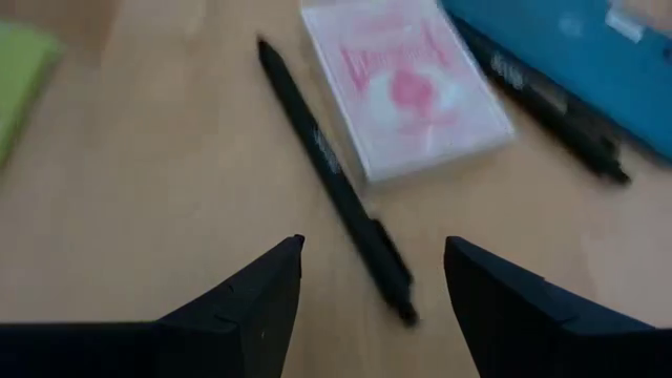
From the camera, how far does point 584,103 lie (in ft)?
0.543

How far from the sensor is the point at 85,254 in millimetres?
130

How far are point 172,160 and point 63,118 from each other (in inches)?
2.12

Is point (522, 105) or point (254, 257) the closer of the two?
point (254, 257)

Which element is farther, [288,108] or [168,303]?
[288,108]

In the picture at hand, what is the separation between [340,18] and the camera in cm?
15.6

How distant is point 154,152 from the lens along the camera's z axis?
0.147m

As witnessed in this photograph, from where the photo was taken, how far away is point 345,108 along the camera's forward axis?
140mm

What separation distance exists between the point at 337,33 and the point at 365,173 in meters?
0.067

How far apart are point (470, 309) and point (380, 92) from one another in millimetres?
92

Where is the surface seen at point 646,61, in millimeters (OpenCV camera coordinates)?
(162, -67, 177)

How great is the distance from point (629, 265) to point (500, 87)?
0.323 feet

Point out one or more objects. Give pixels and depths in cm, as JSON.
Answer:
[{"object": "black pen", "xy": [335, 175], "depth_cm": 14.3}]

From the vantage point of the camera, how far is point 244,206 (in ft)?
0.463

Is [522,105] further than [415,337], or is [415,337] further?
[522,105]

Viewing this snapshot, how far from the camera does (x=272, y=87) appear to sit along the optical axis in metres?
0.164

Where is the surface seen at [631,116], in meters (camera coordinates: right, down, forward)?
(0.142, -0.036, 0.163)

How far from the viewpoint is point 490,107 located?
0.145 meters
